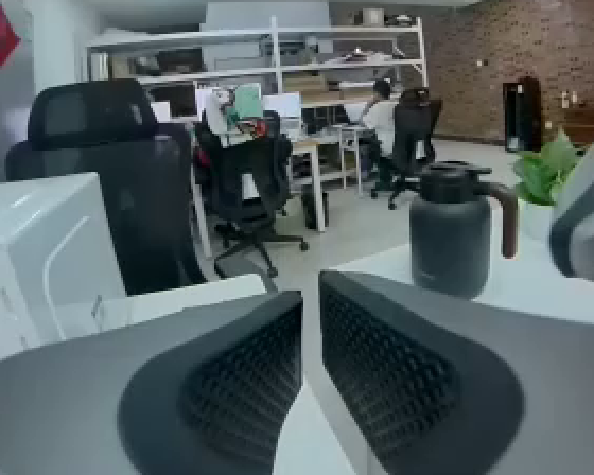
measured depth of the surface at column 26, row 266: 0.2 metres
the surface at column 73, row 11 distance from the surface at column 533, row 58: 5.9 metres
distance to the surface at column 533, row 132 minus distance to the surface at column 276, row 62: 1.0 metres
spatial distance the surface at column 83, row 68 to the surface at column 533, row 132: 5.9 metres
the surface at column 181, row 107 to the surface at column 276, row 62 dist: 1.1 metres
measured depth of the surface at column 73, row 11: 2.1 metres
